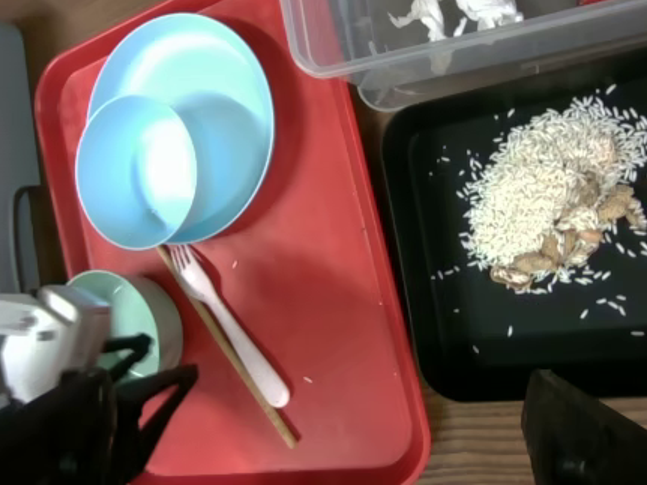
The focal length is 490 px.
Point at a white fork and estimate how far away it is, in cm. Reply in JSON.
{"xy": [197, 284], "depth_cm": 40.0}
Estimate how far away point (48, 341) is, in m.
0.271
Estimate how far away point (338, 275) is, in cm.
36.4
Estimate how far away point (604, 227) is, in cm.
29.7
